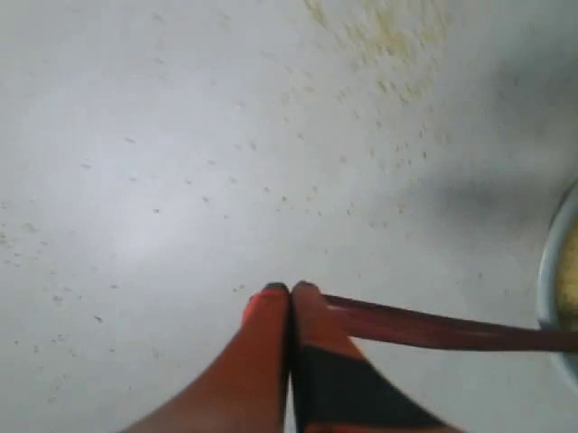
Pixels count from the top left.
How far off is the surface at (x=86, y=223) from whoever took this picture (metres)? 0.246 metres
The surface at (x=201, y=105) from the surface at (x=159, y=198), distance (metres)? 0.056 metres
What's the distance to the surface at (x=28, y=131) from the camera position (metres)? 0.233 metres
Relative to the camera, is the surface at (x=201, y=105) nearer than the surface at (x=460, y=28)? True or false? false
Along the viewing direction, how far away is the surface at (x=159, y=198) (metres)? 0.232 metres
